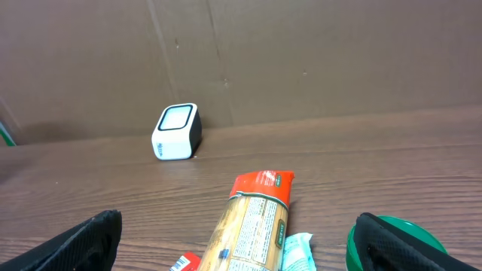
**Could you tell me how far to the left or right the round green-lidded container at [422, 232] is from the fingers?**
Right 139mm.

**Along the gripper's pointing direction, how far is the fingertip plane from the round green-lidded container at [422, 232]?**
65mm.

**Based on the wrist camera, what up or down move of the end effector aligns it with the round green-lidded container at [422, 232]?**
Down 72mm.

